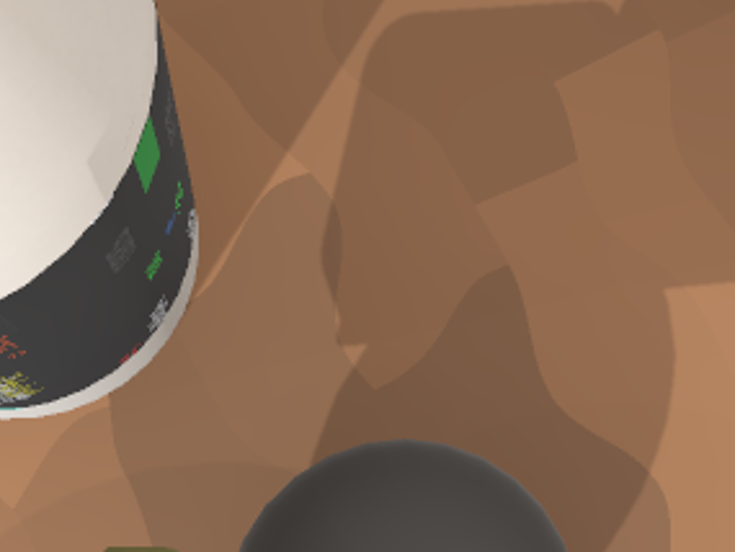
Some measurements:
- closer to camera (point (524, 328) vs point (442, 468)): point (442, 468)
- spatial distance point (264, 163) to point (553, 168): 41 mm
- more distant: point (150, 181) or point (264, 163): point (264, 163)
- camera depth of point (553, 168): 194 mm
- point (617, 197) distance from viewpoint: 194 mm
- sensor-to-point (697, 70) distance: 199 mm
